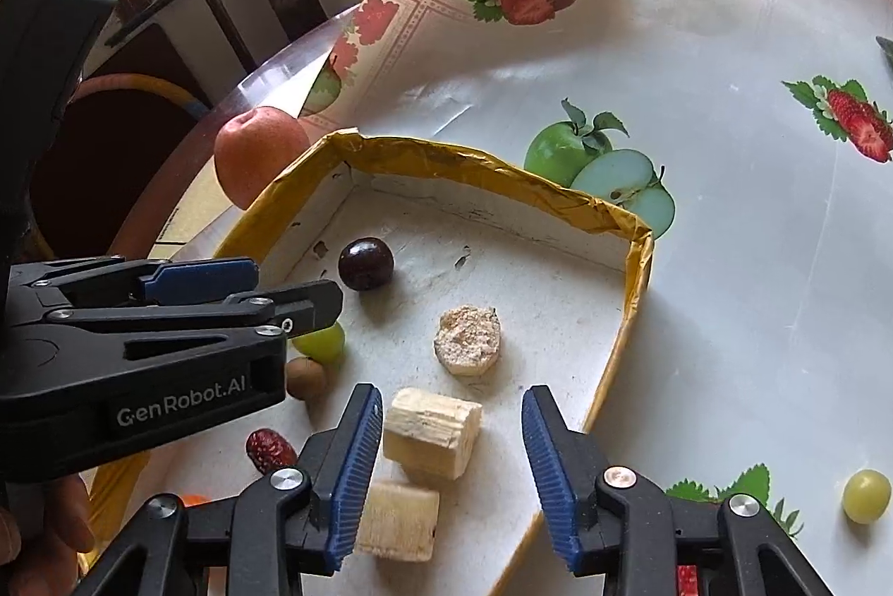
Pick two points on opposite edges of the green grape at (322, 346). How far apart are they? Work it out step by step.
Actual size ~ 2.2 cm
Endpoints: (303, 354), (345, 338)
Size in the image = sqrt((345 - 303)**2 + (354 - 338)**2) = 45 px
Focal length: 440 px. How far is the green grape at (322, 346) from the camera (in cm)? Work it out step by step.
Depth = focal length * actual size / size in the image = 440 * 2.2 / 45 = 21.5 cm
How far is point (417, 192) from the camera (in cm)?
24.0
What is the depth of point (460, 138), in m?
0.260
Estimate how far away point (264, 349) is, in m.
0.094
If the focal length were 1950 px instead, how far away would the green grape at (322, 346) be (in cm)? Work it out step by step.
Depth = focal length * actual size / size in the image = 1950 * 2.2 / 45 = 95.3 cm
